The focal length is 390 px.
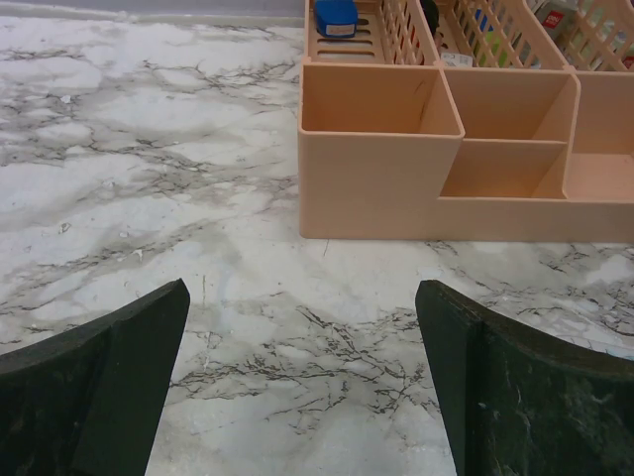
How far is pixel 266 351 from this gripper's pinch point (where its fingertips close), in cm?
8.3

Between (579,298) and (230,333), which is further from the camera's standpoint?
(579,298)

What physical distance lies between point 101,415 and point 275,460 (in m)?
0.119

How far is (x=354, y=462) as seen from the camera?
18.6 centimetres

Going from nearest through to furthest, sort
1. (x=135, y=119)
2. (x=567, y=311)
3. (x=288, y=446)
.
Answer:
(x=288, y=446), (x=567, y=311), (x=135, y=119)

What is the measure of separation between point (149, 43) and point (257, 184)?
9.38 inches

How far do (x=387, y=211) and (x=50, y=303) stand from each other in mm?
208

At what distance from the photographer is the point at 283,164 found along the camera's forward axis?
0.302m

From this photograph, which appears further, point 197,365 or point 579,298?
point 579,298

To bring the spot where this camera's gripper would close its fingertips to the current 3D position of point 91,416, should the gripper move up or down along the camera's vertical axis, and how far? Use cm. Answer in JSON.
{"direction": "down", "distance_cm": 2.0}

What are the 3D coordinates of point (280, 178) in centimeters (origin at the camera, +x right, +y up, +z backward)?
(-2.9, 4.6, -29.3)

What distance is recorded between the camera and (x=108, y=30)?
41.5 cm

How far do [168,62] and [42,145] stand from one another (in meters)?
0.143

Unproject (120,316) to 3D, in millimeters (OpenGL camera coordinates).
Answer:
(-53, -20, -103)

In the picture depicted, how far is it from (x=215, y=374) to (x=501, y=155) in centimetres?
21.1

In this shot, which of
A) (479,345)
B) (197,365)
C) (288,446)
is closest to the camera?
(479,345)

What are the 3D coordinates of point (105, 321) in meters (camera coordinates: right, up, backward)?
(-0.055, -0.021, -0.100)

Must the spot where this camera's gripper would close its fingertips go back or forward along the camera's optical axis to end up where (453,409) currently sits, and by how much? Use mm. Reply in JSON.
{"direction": "back", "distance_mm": 36}

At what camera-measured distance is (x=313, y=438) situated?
0.191 metres

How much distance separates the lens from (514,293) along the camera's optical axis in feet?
0.798

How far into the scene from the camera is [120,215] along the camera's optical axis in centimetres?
26.7

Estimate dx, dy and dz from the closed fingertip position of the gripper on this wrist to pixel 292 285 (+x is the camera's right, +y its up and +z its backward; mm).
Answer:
(-9, -10, -91)

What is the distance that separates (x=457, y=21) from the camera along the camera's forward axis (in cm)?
41.4

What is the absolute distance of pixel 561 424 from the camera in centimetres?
6.4

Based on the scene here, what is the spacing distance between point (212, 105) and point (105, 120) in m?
0.090

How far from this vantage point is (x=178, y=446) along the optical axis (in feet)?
0.611

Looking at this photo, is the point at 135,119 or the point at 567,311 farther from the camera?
the point at 135,119
